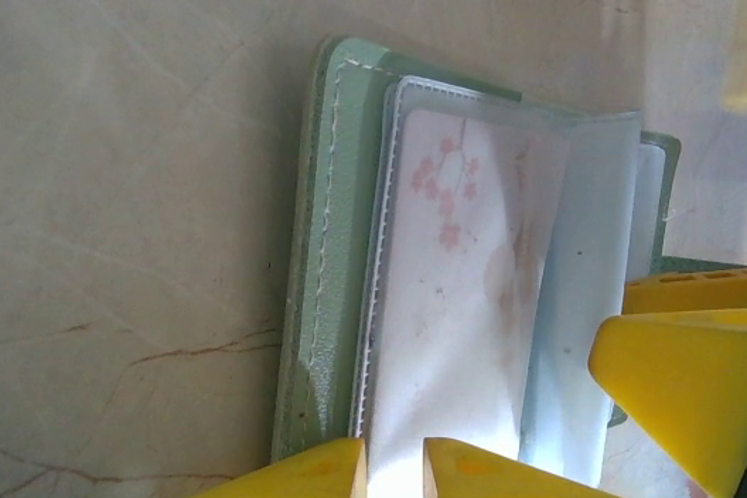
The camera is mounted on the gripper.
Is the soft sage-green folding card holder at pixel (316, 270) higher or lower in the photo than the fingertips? Higher.
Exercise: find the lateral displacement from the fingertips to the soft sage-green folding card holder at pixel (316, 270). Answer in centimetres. Left by 1.1 cm.
